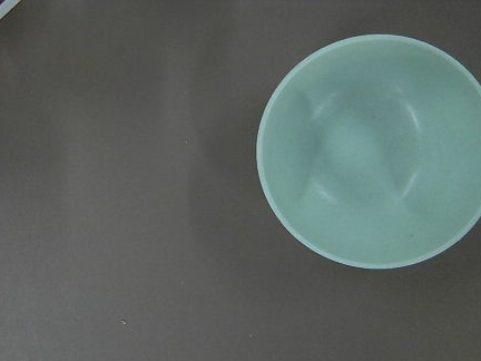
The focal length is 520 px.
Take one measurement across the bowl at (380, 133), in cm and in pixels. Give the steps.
Actual size ~ 13.8 cm
Edges: (379, 35), (379, 267)
Size in the image = 267 - 35 = 232 px
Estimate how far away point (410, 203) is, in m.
0.341
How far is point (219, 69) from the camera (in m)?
0.369
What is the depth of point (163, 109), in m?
0.376
